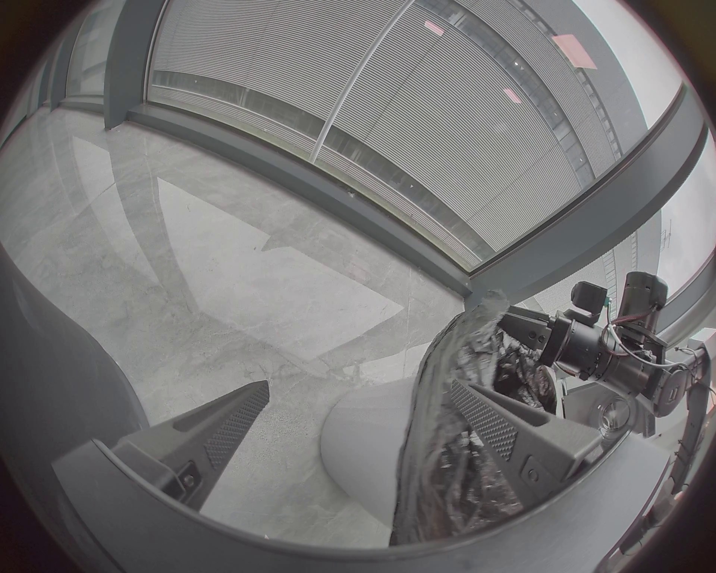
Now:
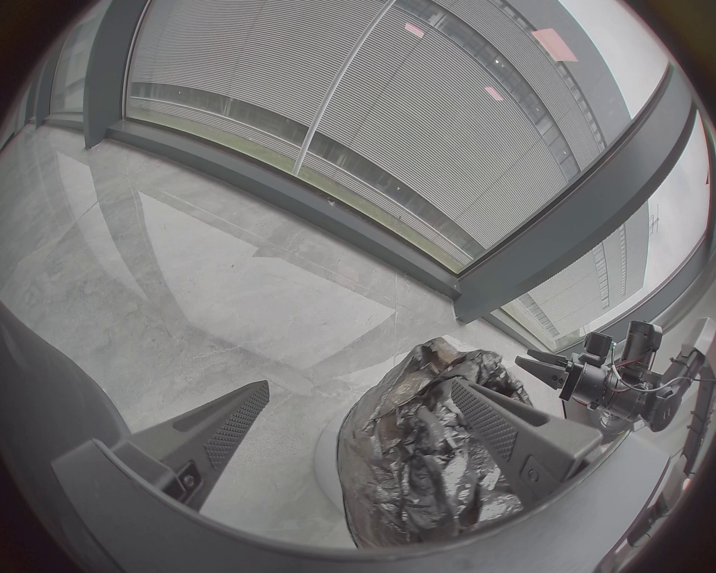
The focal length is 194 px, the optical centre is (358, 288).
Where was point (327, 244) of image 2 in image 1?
[346, 234]
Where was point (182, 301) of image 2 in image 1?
[204, 279]
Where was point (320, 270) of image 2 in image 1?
[339, 258]
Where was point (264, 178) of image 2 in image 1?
[287, 167]
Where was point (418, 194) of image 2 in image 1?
[437, 190]
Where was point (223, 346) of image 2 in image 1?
[243, 324]
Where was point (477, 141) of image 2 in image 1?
[496, 143]
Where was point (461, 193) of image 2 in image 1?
[478, 192]
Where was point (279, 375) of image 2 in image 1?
[296, 355]
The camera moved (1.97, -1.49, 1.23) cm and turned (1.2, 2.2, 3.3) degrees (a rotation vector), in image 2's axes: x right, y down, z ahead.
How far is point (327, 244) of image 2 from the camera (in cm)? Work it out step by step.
In image 1: (346, 234)
Lens distortion: small
With the camera's turn undone = (346, 234) rotated by (-1.2, -2.2, -3.3) degrees = (336, 239)
Parallax in x = 336 - 327 = 9 px, too small to triangulate
Depth by eye ≈ 47.2 cm
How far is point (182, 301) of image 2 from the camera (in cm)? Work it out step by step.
In image 1: (204, 279)
Lens distortion: too large to triangulate
Depth by eye ≈ 24.4 cm
